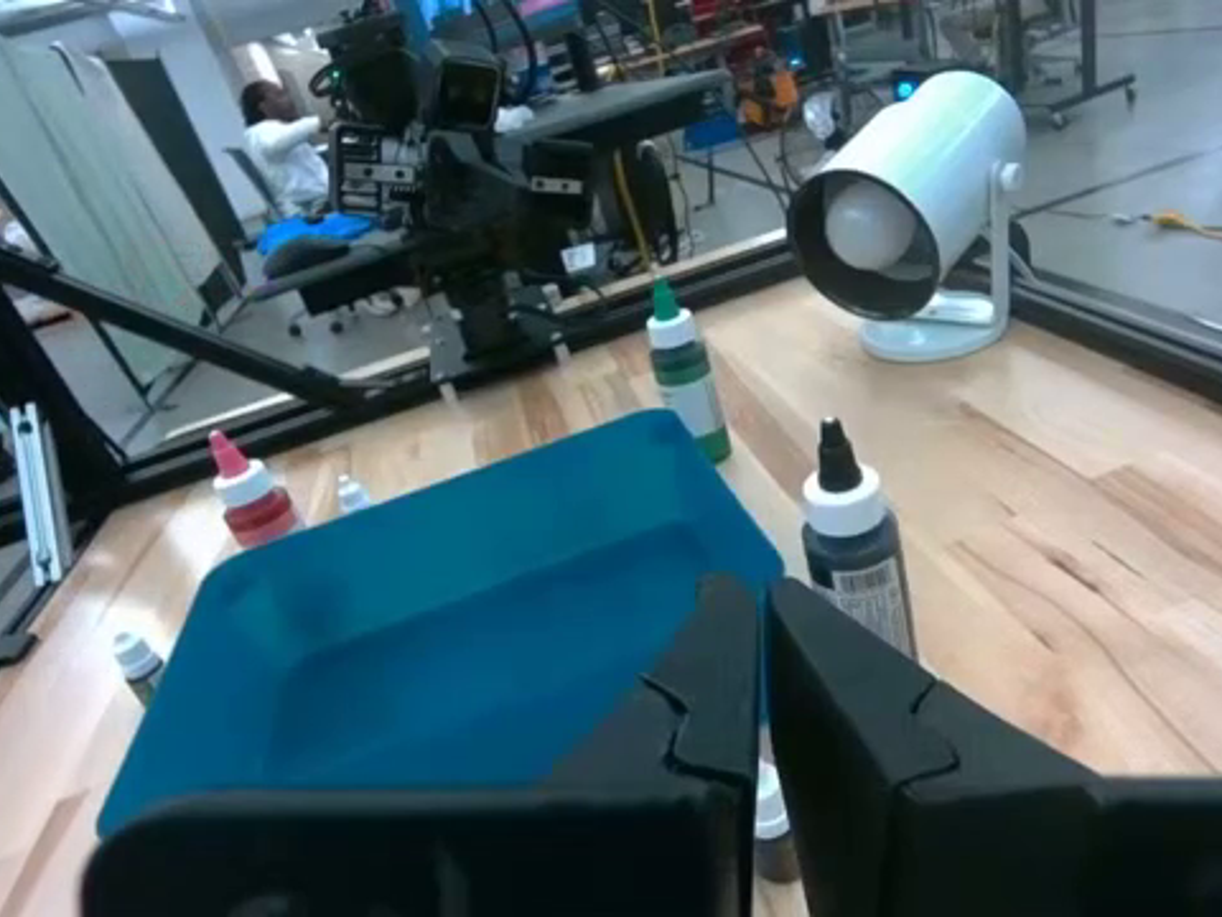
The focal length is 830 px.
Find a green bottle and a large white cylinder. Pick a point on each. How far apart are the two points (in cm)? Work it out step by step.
Green bottle: at (683, 370), depth ≈ 48.9 cm
Large white cylinder: at (925, 151), depth ≈ 50.7 cm
Gap in the image plane ≈ 20.3 cm
Depth gap = 50.7 - 48.9 = 1.8 cm
Straight-line distance = √(gap in the image plane² + depth gap²) = √(20.3² + 1.8²) = 20.4 cm
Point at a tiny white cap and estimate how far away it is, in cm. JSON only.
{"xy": [133, 653], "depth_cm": 42.8}
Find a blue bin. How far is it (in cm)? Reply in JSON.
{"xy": [416, 645], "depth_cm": 43.4}
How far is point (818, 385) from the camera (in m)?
0.581
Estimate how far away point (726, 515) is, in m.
0.370
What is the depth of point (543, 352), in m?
0.753
